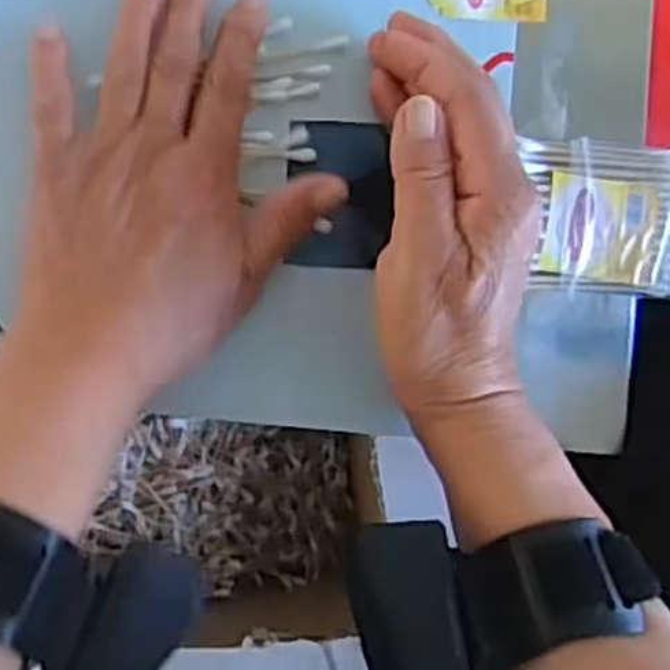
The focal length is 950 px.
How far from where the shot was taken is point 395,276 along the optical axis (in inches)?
13.09

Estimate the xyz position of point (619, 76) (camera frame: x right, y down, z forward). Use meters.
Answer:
(0.118, -0.109, 0.405)

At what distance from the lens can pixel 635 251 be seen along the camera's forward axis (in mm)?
397

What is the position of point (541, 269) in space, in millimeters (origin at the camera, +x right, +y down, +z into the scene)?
(82, -28, 397)

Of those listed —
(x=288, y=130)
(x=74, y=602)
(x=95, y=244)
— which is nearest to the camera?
(x=74, y=602)

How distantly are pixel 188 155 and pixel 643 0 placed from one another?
20.4 cm

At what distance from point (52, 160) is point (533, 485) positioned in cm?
20.6

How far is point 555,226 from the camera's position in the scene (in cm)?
39.0

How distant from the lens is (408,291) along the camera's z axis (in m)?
0.331

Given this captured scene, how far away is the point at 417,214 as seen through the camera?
1.083 feet

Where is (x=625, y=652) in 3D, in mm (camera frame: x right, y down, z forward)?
(85, 93, 313)

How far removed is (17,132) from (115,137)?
0.050 metres

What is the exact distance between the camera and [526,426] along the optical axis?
344mm

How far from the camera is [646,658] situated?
313 mm

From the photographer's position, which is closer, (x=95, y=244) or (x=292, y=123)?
(x=95, y=244)

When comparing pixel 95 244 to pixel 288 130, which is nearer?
pixel 95 244

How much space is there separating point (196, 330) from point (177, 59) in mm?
107

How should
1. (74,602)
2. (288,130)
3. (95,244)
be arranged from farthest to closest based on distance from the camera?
(288,130) → (95,244) → (74,602)

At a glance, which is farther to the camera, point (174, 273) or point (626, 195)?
point (626, 195)

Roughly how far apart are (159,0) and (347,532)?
0.545 m

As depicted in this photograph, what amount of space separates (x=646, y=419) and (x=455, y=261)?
0.131 meters

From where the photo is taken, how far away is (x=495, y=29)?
1.305 ft

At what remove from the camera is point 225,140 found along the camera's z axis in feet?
1.193
